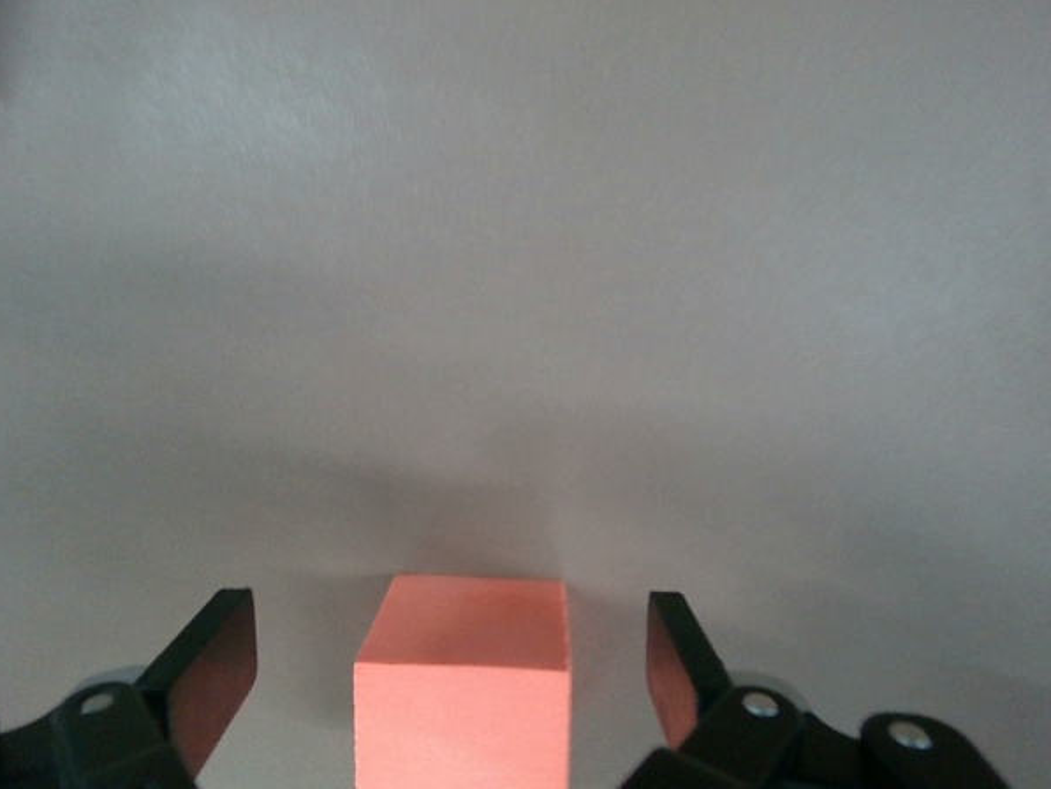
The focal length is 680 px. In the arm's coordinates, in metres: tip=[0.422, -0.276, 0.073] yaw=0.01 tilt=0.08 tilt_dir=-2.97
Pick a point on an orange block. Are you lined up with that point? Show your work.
Orange block: pixel (462, 666)
Going straight down, the gripper lands at: (482, 523)
Error right in the picture ≈ -0.001 m
Error up in the picture ≈ -0.023 m
Picture right, in the arm's axes = (cos(yaw), sin(yaw)) = (cos(0.01), sin(0.01)) = (1.000, 0.010)
Picture up, in the arm's axes = (-sin(yaw), cos(yaw)) = (-0.010, 1.000)
Move = error right · picture right + error up · picture up = -0.001 · (1.000, 0.010) + (-0.023) · (-0.010, 1.000) = (-0.001, -0.023) m
New position = tip + move = (0.422, -0.276) + (-0.001, -0.023) = (0.421, -0.299) m
Distance to move = √((-0.001)² + (-0.023)²) = 0.023 m
Lined up (within 0.02 m)? 0.023 ≥ 0.02, so no
